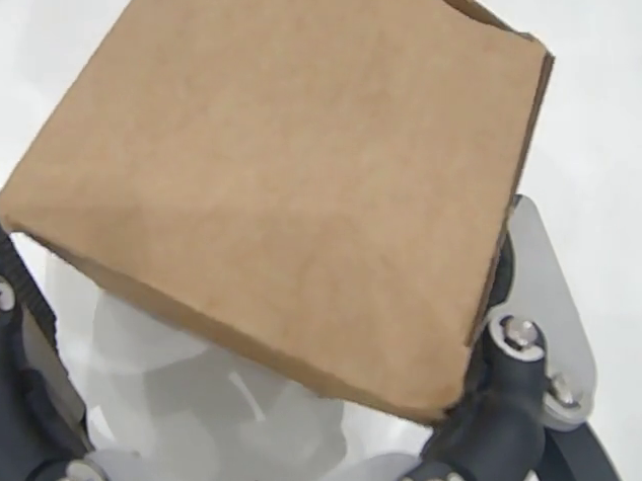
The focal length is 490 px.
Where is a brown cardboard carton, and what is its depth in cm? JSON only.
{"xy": [284, 156], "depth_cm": 8.5}
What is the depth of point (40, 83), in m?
0.17
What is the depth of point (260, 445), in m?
0.14
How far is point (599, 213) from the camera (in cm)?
17.9
